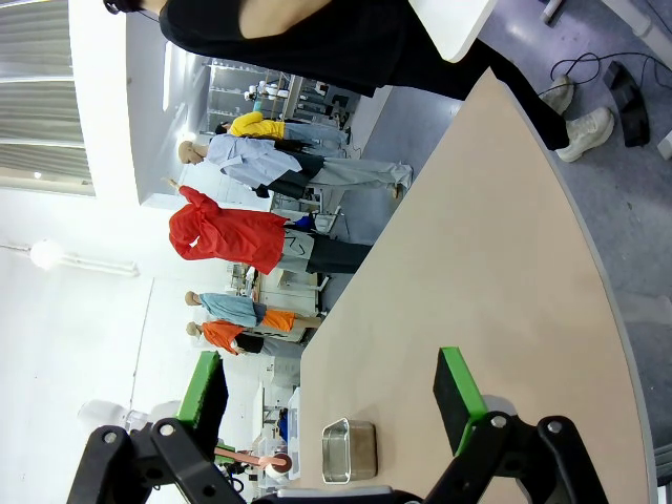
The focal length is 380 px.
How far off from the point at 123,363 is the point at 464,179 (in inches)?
212.50

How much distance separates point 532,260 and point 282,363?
513.0 centimetres

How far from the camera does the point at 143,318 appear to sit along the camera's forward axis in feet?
16.476

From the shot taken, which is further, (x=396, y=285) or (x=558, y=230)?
(x=396, y=285)

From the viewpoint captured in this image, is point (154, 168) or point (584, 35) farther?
point (154, 168)

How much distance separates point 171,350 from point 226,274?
4.674 feet

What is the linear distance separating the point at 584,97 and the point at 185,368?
17.684ft

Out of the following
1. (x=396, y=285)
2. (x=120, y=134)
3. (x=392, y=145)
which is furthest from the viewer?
(x=120, y=134)

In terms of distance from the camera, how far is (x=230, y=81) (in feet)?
17.632

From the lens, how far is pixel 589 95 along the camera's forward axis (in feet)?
3.720

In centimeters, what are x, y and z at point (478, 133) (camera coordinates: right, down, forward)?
(19.4, -17.1, 47.9)

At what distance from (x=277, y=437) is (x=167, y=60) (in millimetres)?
4007

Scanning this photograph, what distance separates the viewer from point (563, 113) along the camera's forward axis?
4.209ft

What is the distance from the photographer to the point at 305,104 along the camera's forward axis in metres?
4.997

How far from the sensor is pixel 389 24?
2.633 feet

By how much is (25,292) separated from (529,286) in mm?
6297

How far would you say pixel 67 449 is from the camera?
3.608m

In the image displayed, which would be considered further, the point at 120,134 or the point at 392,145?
the point at 120,134

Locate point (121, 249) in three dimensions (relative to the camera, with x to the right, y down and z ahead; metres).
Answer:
(-3.189, -0.134, 5.002)

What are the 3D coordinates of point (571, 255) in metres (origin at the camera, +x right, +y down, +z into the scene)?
(0.219, -0.003, 0.308)

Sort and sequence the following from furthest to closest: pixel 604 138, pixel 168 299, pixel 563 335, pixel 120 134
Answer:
pixel 168 299 > pixel 120 134 > pixel 604 138 > pixel 563 335

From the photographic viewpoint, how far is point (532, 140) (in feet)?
1.222

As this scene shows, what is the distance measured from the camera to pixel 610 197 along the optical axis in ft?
3.478
